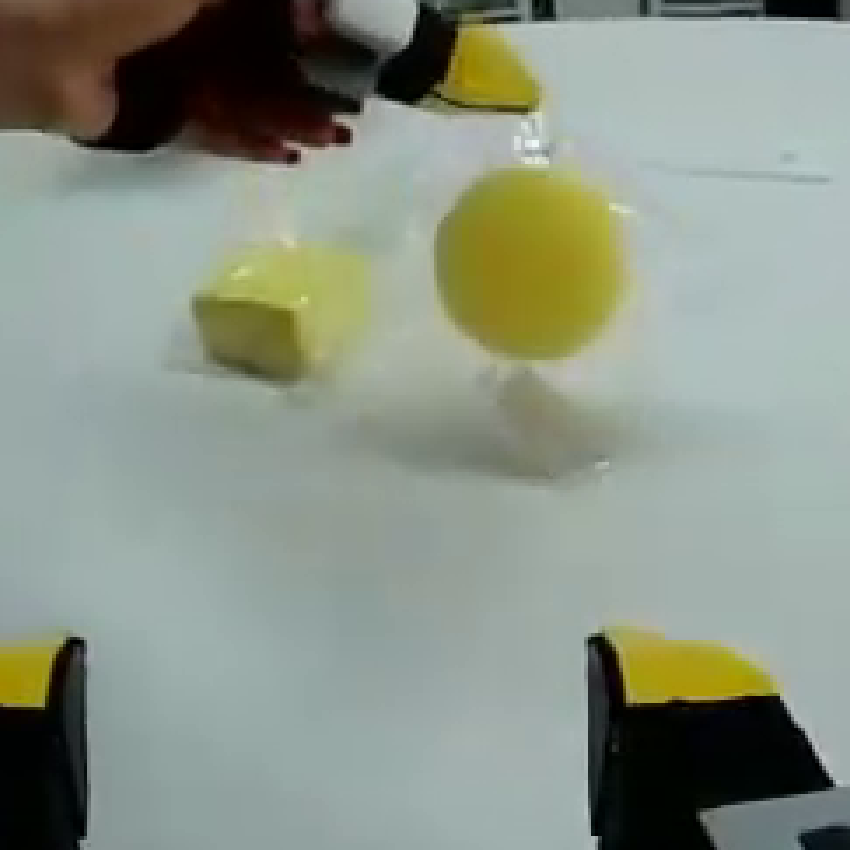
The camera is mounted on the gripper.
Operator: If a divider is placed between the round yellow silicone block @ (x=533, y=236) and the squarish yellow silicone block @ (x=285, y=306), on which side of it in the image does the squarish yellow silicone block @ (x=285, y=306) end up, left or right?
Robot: left
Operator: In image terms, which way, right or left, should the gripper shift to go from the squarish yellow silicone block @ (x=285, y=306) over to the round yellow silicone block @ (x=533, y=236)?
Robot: right
